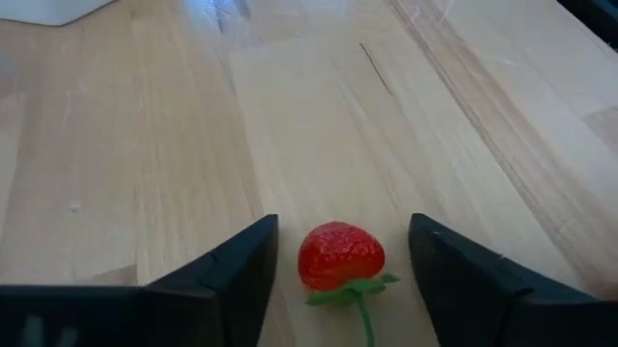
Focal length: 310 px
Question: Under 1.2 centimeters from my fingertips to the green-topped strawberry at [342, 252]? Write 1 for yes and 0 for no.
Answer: 0

